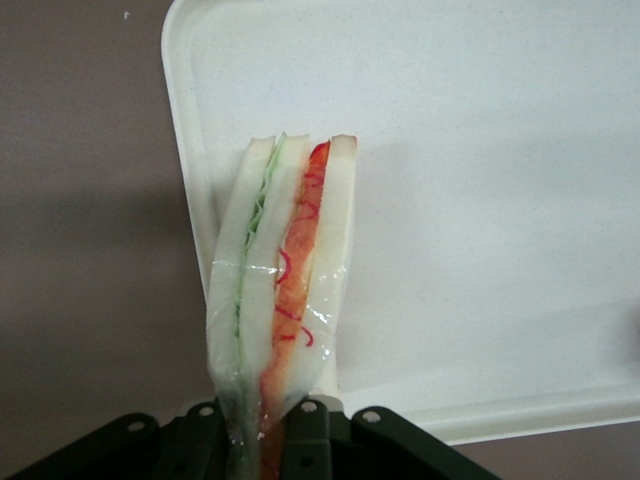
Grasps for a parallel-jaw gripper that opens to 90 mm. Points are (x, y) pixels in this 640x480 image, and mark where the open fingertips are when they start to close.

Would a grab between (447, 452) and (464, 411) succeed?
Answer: Yes

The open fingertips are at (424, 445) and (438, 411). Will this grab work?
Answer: No

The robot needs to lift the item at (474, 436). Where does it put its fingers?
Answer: [[452, 450], [464, 416]]

